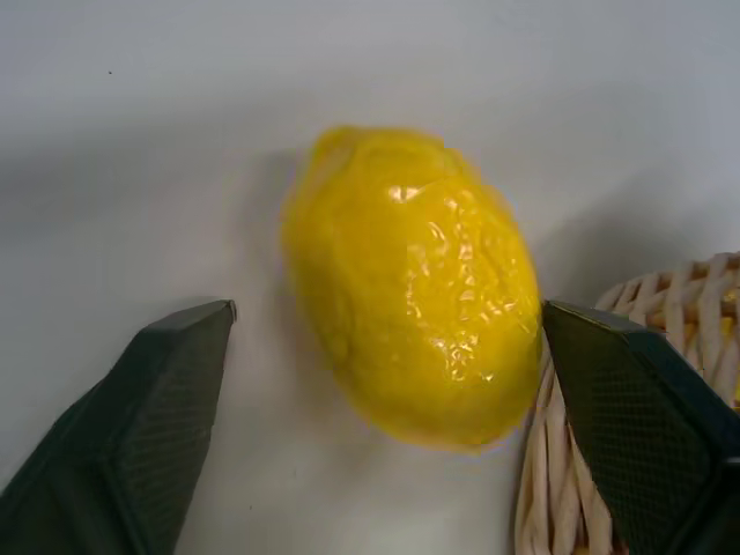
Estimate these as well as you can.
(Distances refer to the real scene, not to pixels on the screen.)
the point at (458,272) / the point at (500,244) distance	0.5 inches
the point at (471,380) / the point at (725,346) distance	2.8 inches
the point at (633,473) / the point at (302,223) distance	2.8 inches
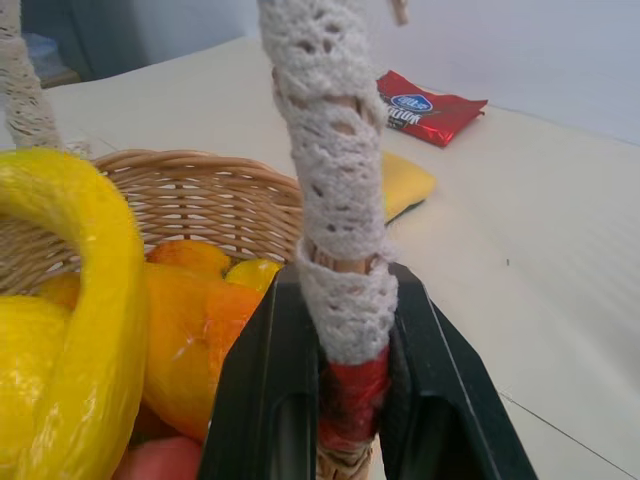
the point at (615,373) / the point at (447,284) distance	4.4 inches
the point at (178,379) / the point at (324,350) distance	3.6 inches
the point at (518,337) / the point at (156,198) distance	9.6 inches
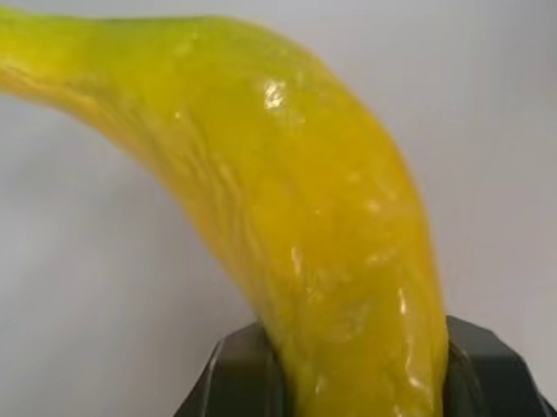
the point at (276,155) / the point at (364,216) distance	0.5 inches
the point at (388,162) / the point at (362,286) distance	0.6 inches
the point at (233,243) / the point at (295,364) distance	0.7 inches
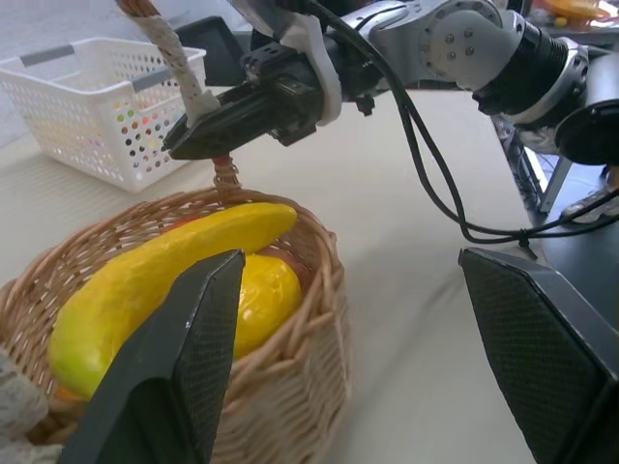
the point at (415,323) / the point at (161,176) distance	14.7 inches
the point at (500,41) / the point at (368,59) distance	3.5 inches
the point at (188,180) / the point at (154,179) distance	1.7 inches
